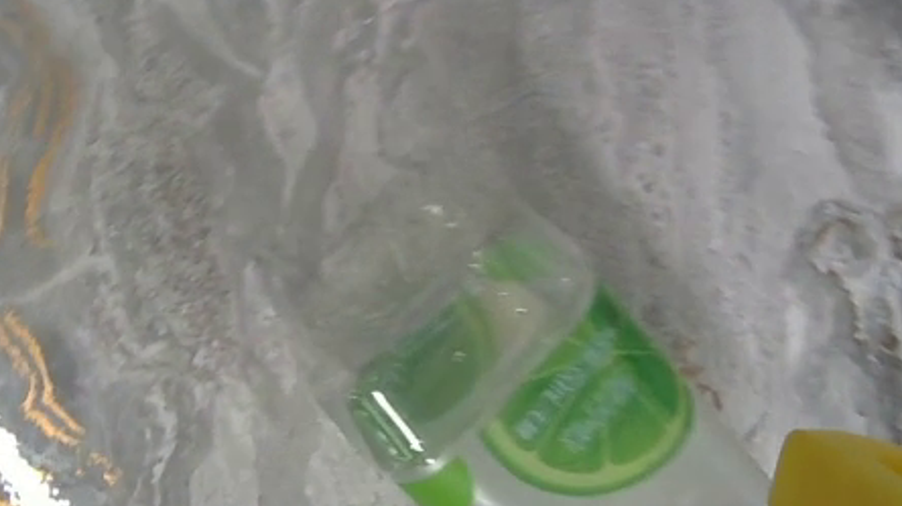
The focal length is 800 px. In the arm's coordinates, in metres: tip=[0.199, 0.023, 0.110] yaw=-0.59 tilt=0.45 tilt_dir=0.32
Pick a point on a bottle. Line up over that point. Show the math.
Bottle: at (472, 356)
Spot straight below the gripper: (254, 287)
Gap right in the image ≈ 0.033 m
Gap up in the image ≈ -0.003 m
Image right, in the arm's axes = (cos(yaw), sin(yaw)) = (cos(-0.59), sin(-0.59)) = (0.831, -0.556)
Image up, in the arm's axes = (-sin(yaw), cos(yaw)) = (0.556, 0.831)
Move = gap right × image right + gap up × image up = 0.033 × (0.831, -0.556) + (-0.003) × (0.556, 0.831) = (0.026, -0.021) m
Goal = tip + move = (0.199, 0.023) + (0.026, -0.021) = (0.225, 0.002) m
Distance to move = √(0.026² + (-0.021)²) = 0.033 m
Lined up before moving (within 0.02 m)? 0.033 ≥ 0.02, so no
